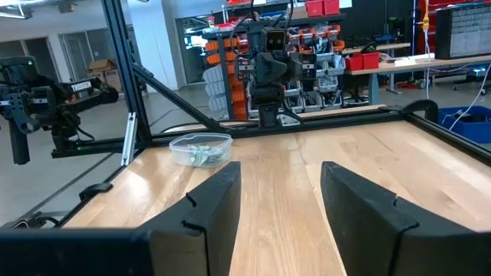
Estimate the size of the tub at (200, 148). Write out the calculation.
Real size ≈ 13.3 cm
Opposite edges: (170, 150), (230, 150)
Size in pixels = 230 - 170 = 60 px
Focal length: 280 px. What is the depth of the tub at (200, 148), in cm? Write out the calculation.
Distance from the camera = focal length * real size / size in pixels = 280 * 13.3 / 60 = 62.1 cm
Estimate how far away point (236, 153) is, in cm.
67.6
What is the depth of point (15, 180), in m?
2.887
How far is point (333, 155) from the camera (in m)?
0.587
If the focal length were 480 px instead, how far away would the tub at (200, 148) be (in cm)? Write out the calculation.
Distance from the camera = focal length * real size / size in pixels = 480 * 13.3 / 60 = 106.4 cm
